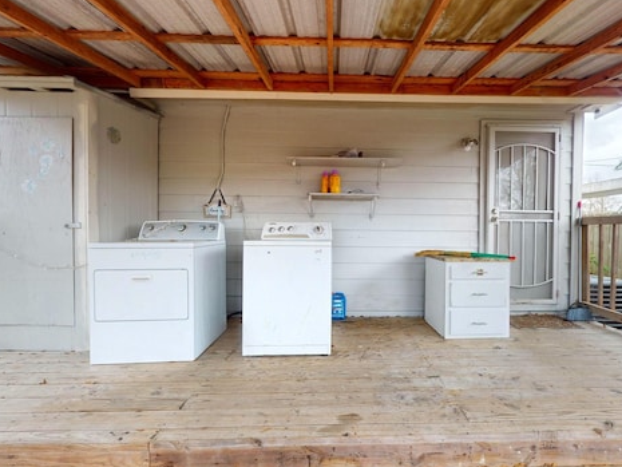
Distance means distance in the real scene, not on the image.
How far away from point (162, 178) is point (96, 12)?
1833 mm

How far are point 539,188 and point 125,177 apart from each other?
4286 millimetres

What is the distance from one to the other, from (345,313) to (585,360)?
2150mm

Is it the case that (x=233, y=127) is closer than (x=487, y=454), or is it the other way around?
(x=487, y=454)

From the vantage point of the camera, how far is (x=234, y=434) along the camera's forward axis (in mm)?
1677

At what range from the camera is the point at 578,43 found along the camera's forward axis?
2229 mm

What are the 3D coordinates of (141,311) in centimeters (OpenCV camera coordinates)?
(-119, 55, 259)

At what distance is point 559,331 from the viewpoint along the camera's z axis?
9.92 feet

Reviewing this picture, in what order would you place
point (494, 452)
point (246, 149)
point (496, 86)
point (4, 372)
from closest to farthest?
point (494, 452)
point (4, 372)
point (496, 86)
point (246, 149)

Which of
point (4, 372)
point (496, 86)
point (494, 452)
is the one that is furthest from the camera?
point (496, 86)

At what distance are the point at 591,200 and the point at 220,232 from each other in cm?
1007

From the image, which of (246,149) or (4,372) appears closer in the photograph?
(4,372)

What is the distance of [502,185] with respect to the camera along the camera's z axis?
11.9 ft

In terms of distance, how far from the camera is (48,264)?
2.95 metres

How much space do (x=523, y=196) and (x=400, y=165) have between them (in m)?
1.45

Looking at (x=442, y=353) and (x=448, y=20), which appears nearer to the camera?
(x=448, y=20)

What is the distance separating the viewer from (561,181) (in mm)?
3539

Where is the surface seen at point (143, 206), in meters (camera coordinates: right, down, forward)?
(-1.64, -0.27, 3.64)

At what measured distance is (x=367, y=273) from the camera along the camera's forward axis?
3.74m

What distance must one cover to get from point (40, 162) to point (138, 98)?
1.06 meters

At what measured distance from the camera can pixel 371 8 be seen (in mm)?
2015

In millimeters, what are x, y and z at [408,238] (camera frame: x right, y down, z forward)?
(1106, 60, 3703)

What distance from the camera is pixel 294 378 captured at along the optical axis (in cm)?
224
